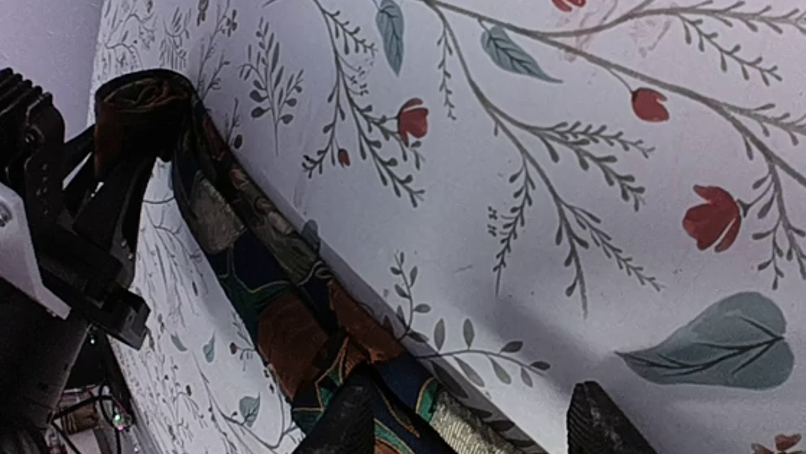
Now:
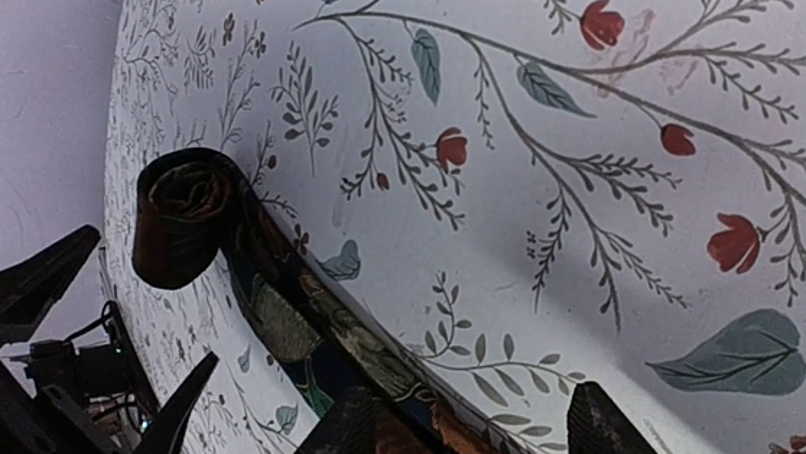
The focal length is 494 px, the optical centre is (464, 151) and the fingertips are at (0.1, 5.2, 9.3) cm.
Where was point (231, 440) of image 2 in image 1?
[198, 432]
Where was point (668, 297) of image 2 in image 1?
[639, 278]
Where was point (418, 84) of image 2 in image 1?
[381, 55]
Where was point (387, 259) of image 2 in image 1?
[347, 240]
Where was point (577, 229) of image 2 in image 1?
[540, 203]
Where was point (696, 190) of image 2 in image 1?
[671, 159]
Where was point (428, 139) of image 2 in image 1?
[389, 111]
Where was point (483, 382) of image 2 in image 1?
[442, 371]
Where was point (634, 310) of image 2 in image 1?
[603, 292]
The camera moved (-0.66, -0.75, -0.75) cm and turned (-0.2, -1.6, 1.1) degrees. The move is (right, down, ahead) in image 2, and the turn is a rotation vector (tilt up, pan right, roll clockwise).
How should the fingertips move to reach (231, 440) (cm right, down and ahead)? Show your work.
Same point in image 1: (198, 432)
Lens distortion: too large to triangulate
Depth by eye ~ 26.1 cm
Right of the camera ~ -15.3 cm
Down from the camera ~ 19.0 cm
From the fingertips = (right, down, depth) - fingertips = (-15.3, 19.0, 26.1) - (0.1, 5.2, 9.3) = (-15.4, 13.8, 16.8) cm
Between the fingers? no
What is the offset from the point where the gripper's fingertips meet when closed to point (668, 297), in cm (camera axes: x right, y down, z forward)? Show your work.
Same point in image 1: (639, 278)
Lens distortion: too large to triangulate
Depth by eye ~ 9.6 cm
Right of the camera ~ 4.3 cm
Down from the camera ~ 3.1 cm
From the fingertips = (right, down, depth) - fingertips = (4.3, 3.1, 9.6) - (0.1, 5.2, 9.3) = (4.2, -2.1, 0.3) cm
Between the fingers? maybe
